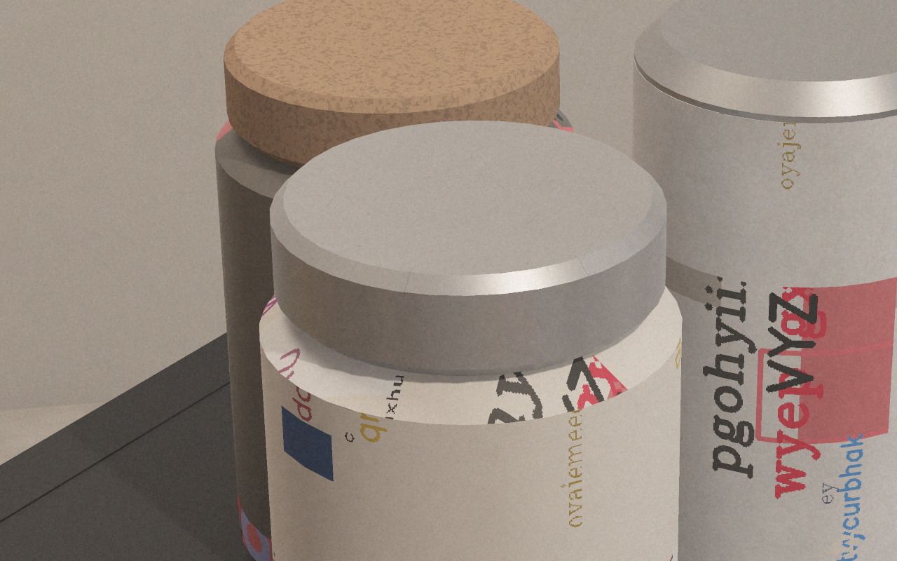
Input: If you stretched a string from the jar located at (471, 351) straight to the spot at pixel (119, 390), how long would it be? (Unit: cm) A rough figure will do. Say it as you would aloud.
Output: Two hundred sixty-two centimetres
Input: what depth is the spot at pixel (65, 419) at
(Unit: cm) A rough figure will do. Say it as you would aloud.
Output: Two hundred ninety-two centimetres
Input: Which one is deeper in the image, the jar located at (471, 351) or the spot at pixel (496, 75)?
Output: The spot at pixel (496, 75)
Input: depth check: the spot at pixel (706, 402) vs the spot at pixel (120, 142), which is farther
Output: The spot at pixel (120, 142)
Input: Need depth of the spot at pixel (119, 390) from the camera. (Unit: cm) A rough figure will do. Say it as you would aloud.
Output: Two hundred ninety-five centimetres
